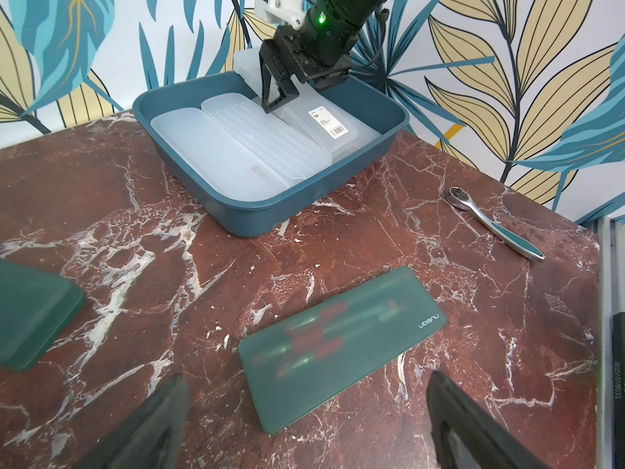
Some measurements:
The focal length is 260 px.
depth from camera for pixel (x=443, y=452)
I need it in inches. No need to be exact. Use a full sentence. The camera sees pixel (x=443, y=452) at a depth of 3 in.
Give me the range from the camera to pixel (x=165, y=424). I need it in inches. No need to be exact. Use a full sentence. The depth of pixel (x=165, y=424) is 3 in.
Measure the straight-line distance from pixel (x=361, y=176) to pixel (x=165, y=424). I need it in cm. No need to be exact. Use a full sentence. A string stretched from pixel (x=361, y=176) to pixel (x=165, y=424) would measure 40 cm.
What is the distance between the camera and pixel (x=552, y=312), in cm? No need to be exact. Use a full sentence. Pixel (x=552, y=312) sits 33 cm from the camera.
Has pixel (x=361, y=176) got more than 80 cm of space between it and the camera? no
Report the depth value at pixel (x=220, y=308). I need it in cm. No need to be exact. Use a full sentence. From the lens, pixel (x=220, y=308) is about 26 cm away.
